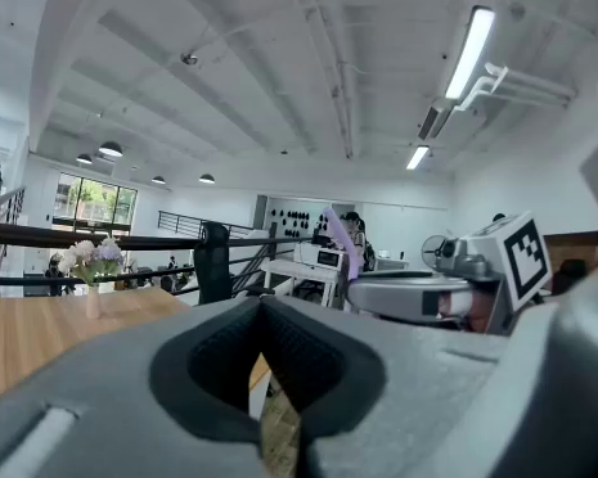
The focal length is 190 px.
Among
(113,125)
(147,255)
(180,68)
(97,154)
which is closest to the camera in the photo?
(180,68)

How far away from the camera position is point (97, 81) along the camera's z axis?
5.694 feet

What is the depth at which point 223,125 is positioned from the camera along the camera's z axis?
14.551ft

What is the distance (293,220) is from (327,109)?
3505mm

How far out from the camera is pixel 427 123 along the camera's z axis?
2.394 meters

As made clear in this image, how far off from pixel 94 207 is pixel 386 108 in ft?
28.935

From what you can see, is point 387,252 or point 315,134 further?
point 387,252

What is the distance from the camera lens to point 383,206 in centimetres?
532.7

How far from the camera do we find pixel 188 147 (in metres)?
5.471

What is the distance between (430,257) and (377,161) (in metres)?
2.947

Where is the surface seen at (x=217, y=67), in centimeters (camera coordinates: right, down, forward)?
(-129.7, -295.5, 235.6)

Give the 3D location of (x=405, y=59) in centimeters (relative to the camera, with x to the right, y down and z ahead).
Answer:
(153.4, -221.5, 180.4)

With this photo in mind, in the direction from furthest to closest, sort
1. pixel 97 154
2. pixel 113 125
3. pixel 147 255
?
pixel 147 255 → pixel 97 154 → pixel 113 125

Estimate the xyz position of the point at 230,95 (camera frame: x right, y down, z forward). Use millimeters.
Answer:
(-1341, -2994, 3204)

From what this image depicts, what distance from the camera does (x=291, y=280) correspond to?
372.1 centimetres

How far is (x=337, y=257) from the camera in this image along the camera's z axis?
253.9cm

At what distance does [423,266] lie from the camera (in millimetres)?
4942

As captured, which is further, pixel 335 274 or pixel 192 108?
pixel 192 108

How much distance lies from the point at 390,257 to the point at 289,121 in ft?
14.284

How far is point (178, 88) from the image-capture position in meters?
2.731

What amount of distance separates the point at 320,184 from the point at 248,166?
8.245ft

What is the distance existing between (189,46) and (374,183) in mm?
5382

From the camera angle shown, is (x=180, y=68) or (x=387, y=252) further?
(x=387, y=252)
